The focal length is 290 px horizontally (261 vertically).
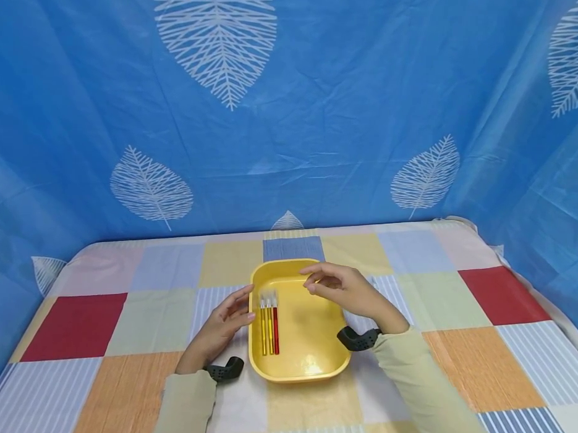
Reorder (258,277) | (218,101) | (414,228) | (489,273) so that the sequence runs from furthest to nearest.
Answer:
(414,228) → (489,273) → (258,277) → (218,101)

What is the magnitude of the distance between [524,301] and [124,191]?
86.6 centimetres

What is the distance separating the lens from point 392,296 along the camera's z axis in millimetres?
605

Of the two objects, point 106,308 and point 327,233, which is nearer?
point 106,308

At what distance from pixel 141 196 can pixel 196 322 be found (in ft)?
1.051

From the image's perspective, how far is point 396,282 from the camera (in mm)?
628

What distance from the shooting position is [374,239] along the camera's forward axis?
2.389ft

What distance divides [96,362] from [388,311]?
504 millimetres

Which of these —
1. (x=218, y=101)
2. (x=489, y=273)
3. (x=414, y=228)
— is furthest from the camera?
(x=414, y=228)

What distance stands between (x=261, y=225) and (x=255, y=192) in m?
0.120

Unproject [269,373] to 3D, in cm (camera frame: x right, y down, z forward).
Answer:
(-3.3, 29.6, 48.8)

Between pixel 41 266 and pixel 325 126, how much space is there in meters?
0.673

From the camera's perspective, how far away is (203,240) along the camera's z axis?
720 millimetres

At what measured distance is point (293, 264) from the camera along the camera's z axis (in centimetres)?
60.0

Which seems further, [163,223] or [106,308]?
[163,223]

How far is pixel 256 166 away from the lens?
612mm

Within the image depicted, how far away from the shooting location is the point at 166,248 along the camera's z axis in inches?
27.69

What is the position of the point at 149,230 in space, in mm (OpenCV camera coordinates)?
(-348, 40, 718)

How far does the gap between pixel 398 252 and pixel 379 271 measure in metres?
0.078

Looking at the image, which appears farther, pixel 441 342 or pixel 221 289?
pixel 221 289

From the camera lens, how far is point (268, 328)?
0.547 meters

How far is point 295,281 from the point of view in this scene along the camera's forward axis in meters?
0.601

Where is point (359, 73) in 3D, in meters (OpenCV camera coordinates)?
(0.120, -0.271, 0.500)
